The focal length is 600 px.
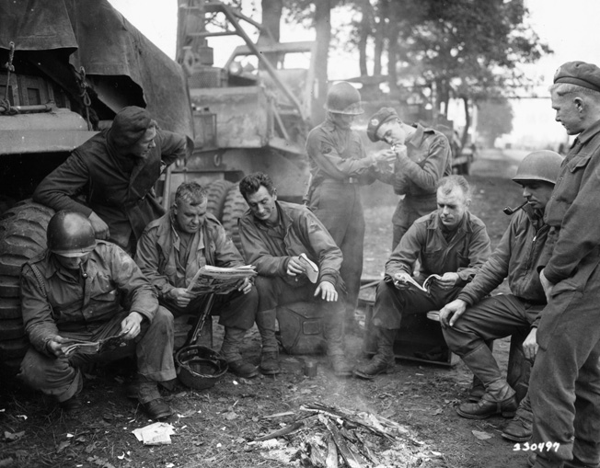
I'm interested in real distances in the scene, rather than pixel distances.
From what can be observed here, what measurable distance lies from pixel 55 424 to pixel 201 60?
22.3 ft

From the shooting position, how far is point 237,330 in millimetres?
4758

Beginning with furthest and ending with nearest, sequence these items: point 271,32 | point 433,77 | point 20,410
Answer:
1. point 433,77
2. point 271,32
3. point 20,410

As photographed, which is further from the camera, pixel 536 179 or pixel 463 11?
pixel 463 11

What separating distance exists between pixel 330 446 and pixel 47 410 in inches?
73.6

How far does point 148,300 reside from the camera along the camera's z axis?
394 cm

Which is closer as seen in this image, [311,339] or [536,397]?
[536,397]

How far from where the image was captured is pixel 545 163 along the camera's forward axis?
367 centimetres

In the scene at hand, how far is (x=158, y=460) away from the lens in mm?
3459

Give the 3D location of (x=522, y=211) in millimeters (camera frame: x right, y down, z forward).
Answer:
(1500, -149, 4078)

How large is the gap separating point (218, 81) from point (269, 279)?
16.1 feet

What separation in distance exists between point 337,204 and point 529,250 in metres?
2.14

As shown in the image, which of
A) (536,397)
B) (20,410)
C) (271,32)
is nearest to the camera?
(536,397)

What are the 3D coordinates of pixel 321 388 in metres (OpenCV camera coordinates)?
(0.16, 1.16, 4.52)

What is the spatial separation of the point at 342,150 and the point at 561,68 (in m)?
2.74

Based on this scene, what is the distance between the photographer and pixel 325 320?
5.00m

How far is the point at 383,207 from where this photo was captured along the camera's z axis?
47.0 feet

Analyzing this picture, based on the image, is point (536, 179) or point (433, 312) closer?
point (536, 179)

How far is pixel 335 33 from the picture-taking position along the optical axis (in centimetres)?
2042

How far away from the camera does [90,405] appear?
13.3ft

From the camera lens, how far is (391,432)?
12.3 feet

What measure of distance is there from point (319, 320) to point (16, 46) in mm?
3020

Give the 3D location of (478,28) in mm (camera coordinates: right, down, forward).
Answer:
(6127, -7056, 20688)
